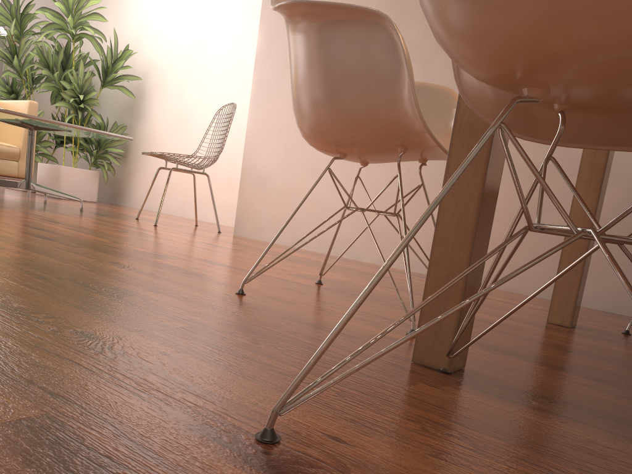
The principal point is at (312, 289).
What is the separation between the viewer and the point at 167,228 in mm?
3466

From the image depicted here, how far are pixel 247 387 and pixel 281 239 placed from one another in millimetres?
2743

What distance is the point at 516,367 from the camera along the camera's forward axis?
1.09 metres

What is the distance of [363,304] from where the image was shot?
1.59 meters

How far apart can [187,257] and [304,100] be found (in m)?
0.94

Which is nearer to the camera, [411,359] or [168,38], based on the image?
[411,359]

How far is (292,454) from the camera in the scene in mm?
566

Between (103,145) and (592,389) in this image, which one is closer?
(592,389)

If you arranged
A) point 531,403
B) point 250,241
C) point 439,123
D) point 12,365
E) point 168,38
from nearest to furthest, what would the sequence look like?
point 12,365, point 531,403, point 439,123, point 250,241, point 168,38

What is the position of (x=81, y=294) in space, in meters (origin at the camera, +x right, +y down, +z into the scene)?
(-0.50, 0.01, 1.18)

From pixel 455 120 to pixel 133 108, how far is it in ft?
17.2

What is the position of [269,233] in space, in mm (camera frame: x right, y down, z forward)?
(-275, -363, 3514)

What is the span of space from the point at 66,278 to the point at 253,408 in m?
0.86

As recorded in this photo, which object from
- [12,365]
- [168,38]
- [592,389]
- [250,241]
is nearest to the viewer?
[12,365]

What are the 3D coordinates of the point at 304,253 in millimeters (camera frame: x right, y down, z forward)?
(-42, -206, 3073)

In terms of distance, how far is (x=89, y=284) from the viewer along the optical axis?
129 cm

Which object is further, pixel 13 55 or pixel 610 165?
pixel 13 55

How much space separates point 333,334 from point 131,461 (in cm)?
23

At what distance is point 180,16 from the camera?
505 centimetres

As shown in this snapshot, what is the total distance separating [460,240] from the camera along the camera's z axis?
3.11 feet

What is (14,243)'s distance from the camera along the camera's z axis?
1.80 meters

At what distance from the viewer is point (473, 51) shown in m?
0.53

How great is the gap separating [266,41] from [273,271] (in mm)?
2077
